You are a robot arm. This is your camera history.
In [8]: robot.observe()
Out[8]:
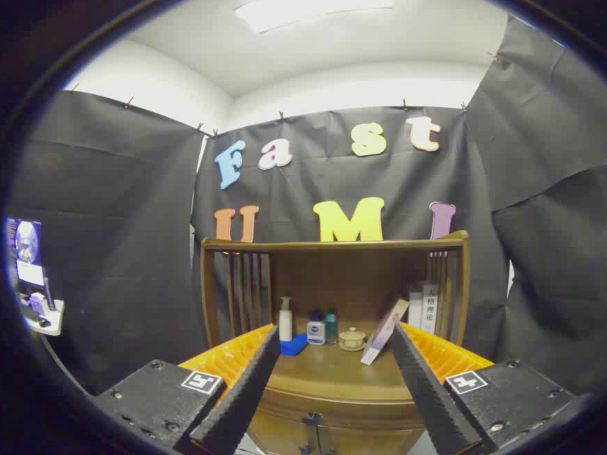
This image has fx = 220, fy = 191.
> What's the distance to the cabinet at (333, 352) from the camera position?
about 59.2 cm
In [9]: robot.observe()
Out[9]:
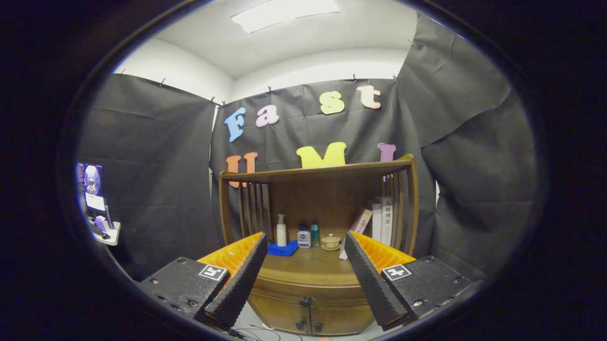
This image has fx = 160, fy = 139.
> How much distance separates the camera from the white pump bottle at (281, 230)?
about 68.0 cm
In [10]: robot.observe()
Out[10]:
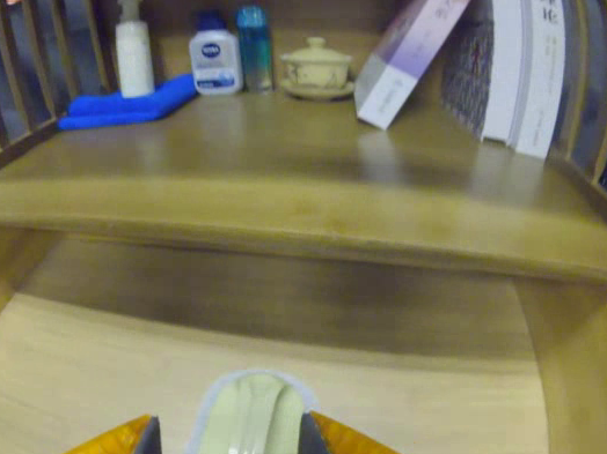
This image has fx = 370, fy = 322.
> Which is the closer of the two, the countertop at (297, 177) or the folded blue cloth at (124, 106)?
the countertop
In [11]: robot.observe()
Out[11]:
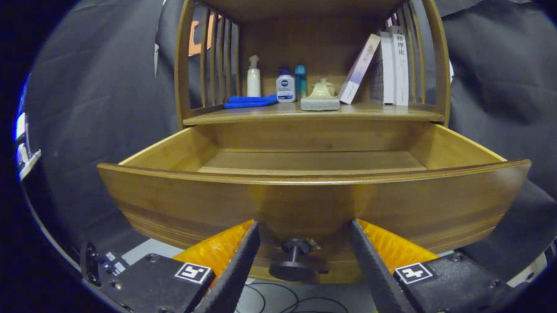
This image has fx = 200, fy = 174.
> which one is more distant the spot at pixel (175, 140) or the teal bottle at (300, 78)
the teal bottle at (300, 78)
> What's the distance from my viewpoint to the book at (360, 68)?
about 42.6 cm
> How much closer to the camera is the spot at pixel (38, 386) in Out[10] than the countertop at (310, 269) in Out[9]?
23.5 cm
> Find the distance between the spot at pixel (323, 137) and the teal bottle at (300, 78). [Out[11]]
about 29.4 cm
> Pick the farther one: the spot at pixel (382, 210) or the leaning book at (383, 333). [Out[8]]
the spot at pixel (382, 210)
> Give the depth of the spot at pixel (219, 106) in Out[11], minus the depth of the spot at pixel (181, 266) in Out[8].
-66.8 cm
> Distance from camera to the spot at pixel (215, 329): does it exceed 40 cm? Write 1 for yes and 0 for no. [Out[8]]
1
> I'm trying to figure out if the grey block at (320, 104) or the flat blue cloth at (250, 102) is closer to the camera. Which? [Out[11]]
the grey block
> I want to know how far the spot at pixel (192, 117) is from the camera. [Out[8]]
about 179.7 cm
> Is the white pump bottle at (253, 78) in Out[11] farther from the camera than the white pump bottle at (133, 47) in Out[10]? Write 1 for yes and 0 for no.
1
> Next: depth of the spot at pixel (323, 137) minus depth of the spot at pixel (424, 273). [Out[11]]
about 39.0 cm
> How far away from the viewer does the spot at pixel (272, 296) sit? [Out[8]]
about 77.8 cm
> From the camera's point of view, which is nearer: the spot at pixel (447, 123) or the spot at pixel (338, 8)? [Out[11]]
the spot at pixel (447, 123)
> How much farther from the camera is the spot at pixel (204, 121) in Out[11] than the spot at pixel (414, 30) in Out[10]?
10.4 cm
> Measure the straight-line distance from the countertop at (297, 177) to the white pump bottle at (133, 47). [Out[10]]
about 35.1 cm
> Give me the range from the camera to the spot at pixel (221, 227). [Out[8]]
about 132.1 cm
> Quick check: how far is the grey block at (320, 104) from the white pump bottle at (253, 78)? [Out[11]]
about 37.6 cm
